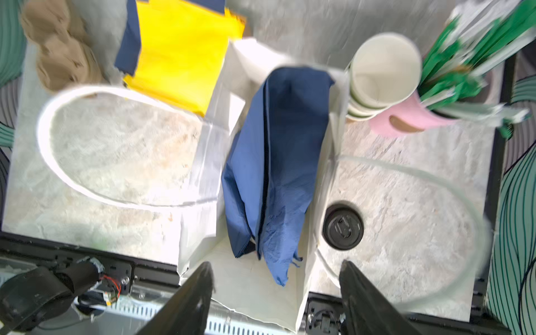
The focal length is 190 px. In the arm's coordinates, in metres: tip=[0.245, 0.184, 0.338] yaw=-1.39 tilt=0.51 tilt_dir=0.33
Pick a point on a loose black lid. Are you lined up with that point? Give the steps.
Loose black lid: at (342, 226)
Where the gripper would land: (285, 195)
Gap right in the picture ≈ 0.118 m
Gap up in the picture ≈ -0.057 m
Picture right, in the arm's axes = (cos(yaw), sin(yaw)) = (cos(-1.39), sin(-1.39)) = (0.180, -0.984)
Picture up, in the arm's axes = (-sin(yaw), cos(yaw)) = (0.984, 0.180)
Move = gap right · picture right + gap up · picture up = 0.118 · (0.180, -0.984) + (-0.057) · (0.984, 0.180) = (-0.035, -0.126) m
Target = tip + move = (0.245, 0.184) + (-0.035, -0.126) = (0.210, 0.058) m
Distance to move = √((-0.035)² + (-0.126)²) = 0.131 m
Lined up (within 0.02 m)? 0.131 ≥ 0.02, so no
